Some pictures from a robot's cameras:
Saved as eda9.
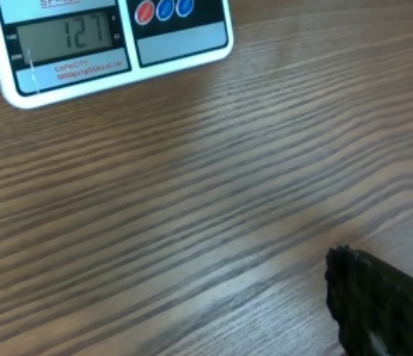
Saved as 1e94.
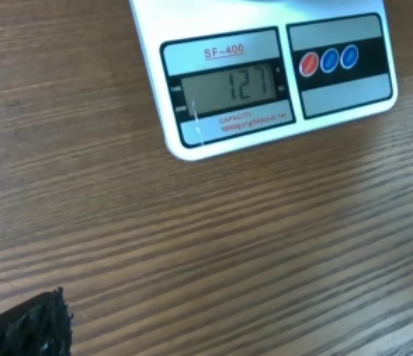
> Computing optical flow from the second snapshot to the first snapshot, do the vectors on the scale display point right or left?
left
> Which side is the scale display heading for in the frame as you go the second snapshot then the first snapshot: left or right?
left
